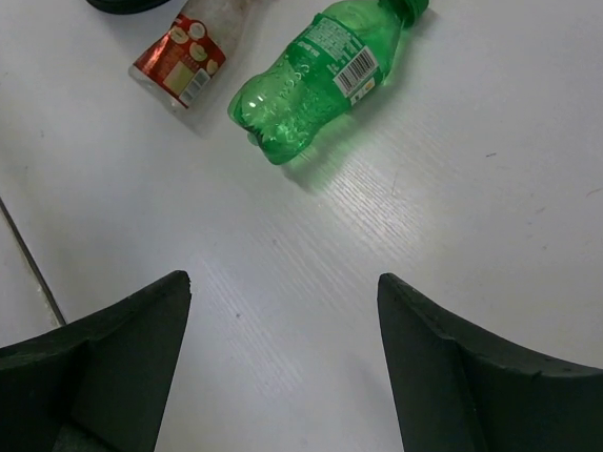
Point to a green bottle, then give the depth in m.
(315, 75), 0.268 m
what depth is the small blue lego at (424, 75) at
small blue lego not visible
Find the small red-labelled bottle and give the pixel.
(188, 52)
